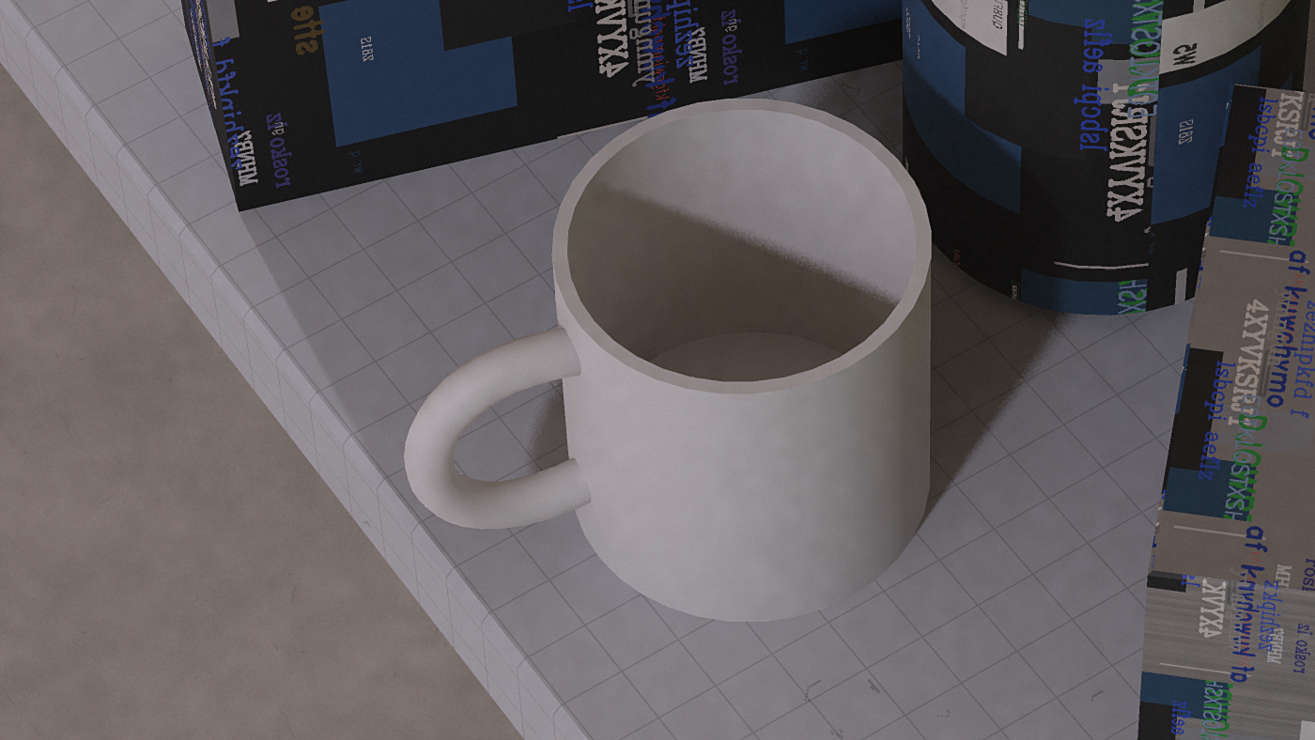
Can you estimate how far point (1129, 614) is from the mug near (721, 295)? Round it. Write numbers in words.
eleven centimetres
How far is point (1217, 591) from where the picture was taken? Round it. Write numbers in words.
one hundred four centimetres
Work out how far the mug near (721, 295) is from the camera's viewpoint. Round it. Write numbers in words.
one hundred sixteen centimetres
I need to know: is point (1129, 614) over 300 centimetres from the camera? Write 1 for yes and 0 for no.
0
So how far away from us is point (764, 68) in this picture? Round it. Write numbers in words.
one hundred twenty-one centimetres
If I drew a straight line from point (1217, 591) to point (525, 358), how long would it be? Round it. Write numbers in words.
fifteen centimetres
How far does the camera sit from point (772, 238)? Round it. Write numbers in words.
one hundred fourteen centimetres
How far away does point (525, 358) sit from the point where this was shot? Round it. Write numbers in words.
one hundred nine centimetres
